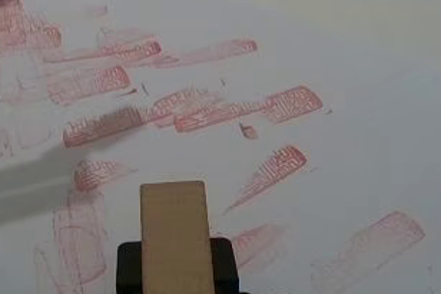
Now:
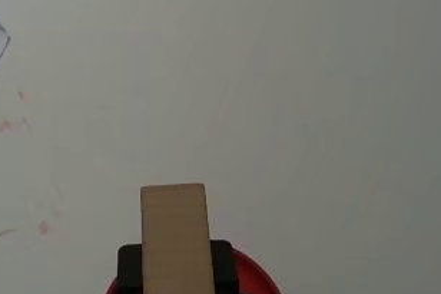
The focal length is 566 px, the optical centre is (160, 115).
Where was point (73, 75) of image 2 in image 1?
out of view
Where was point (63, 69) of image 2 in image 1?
out of view
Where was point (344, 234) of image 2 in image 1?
out of view
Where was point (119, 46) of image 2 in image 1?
out of view
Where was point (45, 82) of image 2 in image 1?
out of view
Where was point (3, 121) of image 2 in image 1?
out of view
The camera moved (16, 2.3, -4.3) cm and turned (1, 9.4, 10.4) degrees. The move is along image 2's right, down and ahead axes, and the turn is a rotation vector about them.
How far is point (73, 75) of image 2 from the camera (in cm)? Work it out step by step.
In image 1: out of view, so can't triangulate
Estimated depth ≈ 26.0 cm
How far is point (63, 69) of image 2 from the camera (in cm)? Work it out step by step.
In image 1: out of view, so can't triangulate
Estimated depth ≈ 26.2 cm
